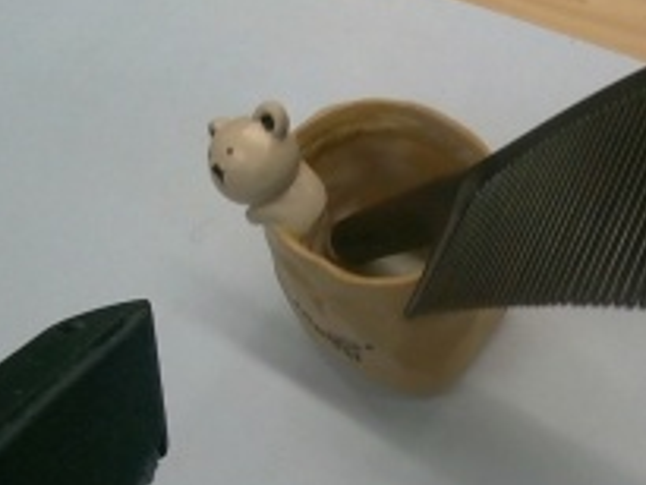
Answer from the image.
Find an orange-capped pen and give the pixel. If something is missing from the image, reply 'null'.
null
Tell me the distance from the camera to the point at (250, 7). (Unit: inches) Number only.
16.5
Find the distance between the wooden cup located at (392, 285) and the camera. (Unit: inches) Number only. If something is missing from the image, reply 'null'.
7.3
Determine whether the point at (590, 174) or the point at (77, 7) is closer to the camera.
point at (590, 174)
